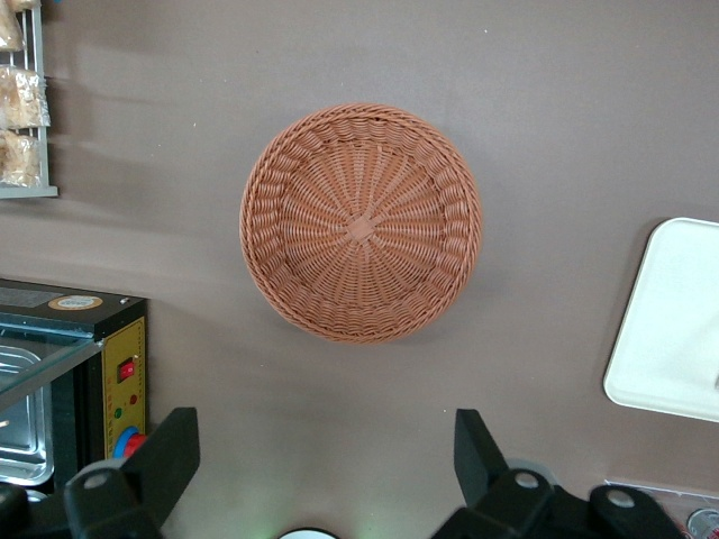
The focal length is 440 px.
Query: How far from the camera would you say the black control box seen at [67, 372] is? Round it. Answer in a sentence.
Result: The camera is 51 centimeters from the black control box seen at [67, 372].
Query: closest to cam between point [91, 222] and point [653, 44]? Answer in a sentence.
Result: Point [653, 44] sits closer.
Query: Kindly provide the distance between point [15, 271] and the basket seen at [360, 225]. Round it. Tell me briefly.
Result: Roughly 51 centimeters in a straight line.
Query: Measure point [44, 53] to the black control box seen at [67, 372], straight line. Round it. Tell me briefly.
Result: Looks like 41 centimeters.
